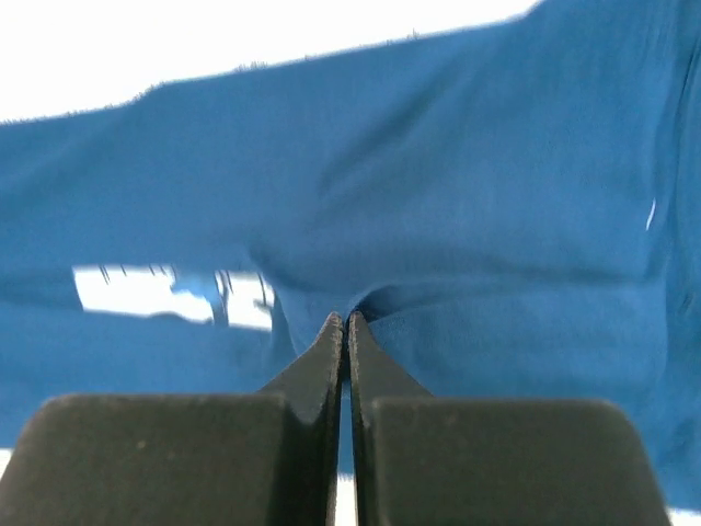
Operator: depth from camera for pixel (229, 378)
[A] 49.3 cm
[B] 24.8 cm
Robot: B
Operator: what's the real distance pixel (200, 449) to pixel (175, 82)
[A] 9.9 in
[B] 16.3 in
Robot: A
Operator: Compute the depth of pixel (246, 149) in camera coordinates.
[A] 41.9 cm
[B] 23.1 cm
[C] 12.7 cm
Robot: B
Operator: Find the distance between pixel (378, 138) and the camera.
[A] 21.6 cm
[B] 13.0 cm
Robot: A
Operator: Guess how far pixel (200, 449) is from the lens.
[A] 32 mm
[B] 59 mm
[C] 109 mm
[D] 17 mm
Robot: A
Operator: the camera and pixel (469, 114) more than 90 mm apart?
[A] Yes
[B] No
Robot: A
